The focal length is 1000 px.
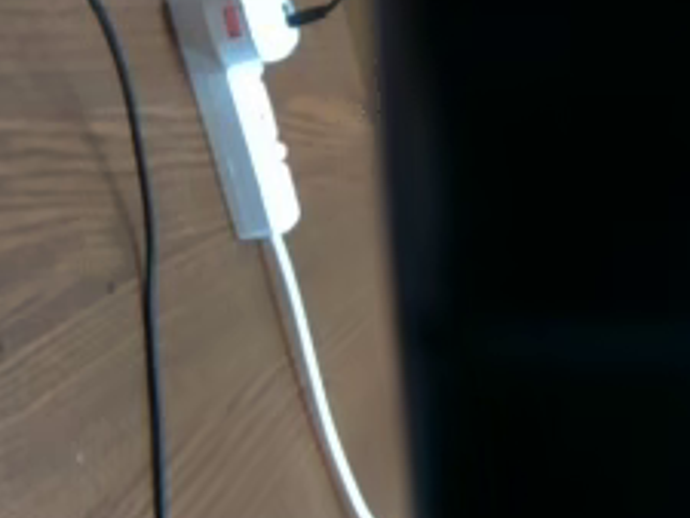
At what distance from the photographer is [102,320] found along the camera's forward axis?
1.578 ft

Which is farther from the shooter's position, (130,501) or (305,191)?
(305,191)

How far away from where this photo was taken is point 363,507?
0.72m

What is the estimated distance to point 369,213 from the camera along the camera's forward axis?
2.978ft

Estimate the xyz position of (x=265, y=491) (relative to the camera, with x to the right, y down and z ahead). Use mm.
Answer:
(-43, 135, 596)

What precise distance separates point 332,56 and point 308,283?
0.27m

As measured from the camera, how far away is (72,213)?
1.566 feet

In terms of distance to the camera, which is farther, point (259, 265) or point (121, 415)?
point (259, 265)

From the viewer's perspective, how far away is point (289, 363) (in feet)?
2.20

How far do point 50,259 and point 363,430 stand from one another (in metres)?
0.36

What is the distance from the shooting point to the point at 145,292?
1.709ft

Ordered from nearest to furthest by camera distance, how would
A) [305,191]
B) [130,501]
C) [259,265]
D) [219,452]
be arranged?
[130,501] → [219,452] → [259,265] → [305,191]

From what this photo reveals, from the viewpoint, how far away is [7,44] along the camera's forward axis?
18.08 inches

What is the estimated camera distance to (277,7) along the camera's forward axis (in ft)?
2.04

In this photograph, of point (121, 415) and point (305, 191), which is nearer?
point (121, 415)

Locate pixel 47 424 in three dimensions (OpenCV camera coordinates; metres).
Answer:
(-0.114, 0.066, 0.427)

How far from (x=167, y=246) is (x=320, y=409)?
0.628 feet

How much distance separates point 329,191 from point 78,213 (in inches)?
13.95

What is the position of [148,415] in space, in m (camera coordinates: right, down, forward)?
(-0.088, 0.074, 0.499)

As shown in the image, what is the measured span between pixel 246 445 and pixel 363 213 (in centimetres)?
34.4

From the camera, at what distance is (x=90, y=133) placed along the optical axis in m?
0.51

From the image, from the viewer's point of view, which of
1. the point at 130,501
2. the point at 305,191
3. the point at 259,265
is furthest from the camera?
the point at 305,191

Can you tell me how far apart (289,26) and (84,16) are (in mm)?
143
